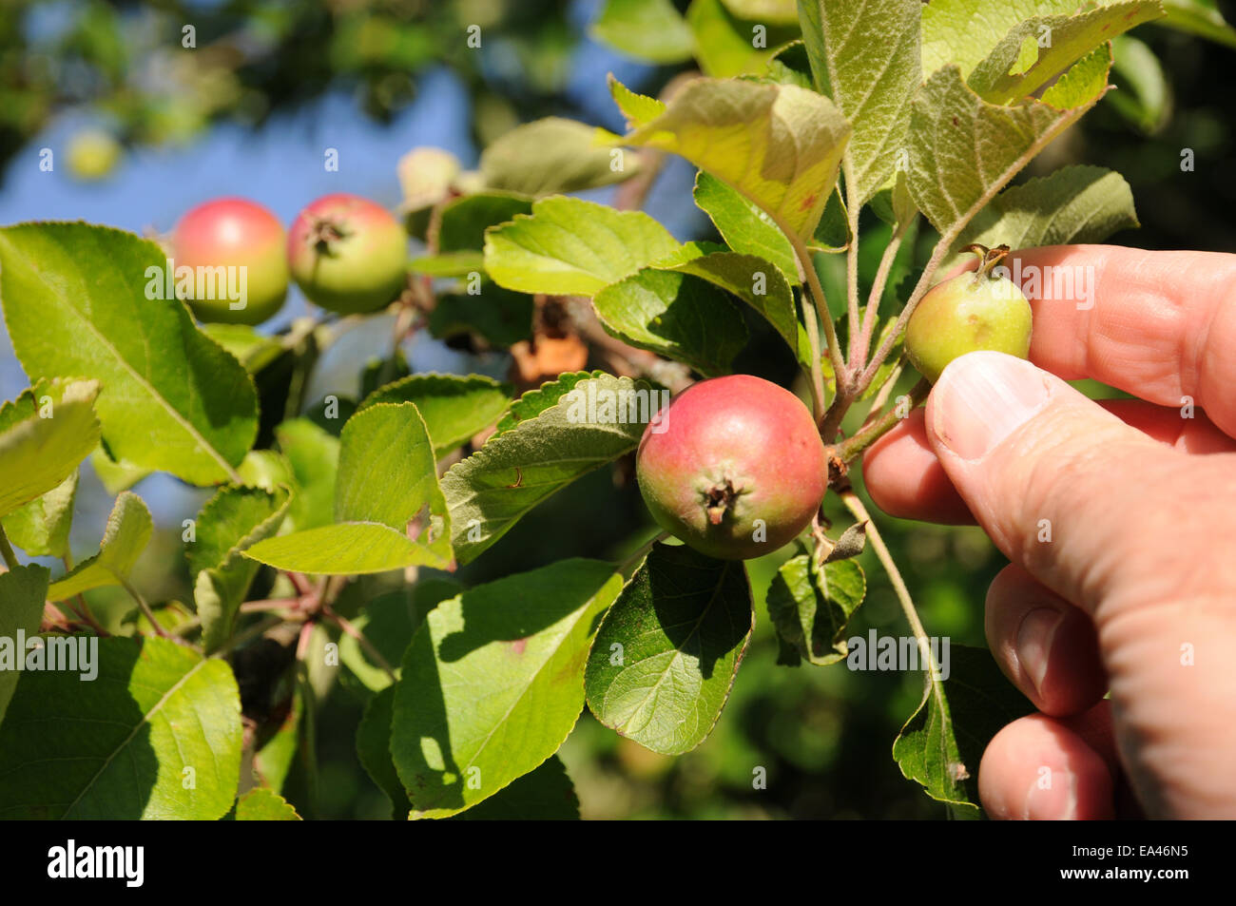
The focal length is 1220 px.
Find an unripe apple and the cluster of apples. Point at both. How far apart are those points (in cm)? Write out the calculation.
Unripe apple: pixel (732, 466), depth ≈ 18.7 cm
Cluster of apples: pixel (309, 255), depth ≈ 27.8 cm
Gap in the image plane ≈ 10.0 cm
Depth gap = 27.8 − 18.7 = 9.1 cm
Total distance = √(gap in the image plane² + depth gap²) = √(10.0² + 9.1²) = 13.5 cm
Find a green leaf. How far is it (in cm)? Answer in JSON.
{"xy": [494, 684], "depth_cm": 21.5}
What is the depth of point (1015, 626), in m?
0.216
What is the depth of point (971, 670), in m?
0.224
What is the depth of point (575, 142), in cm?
29.1
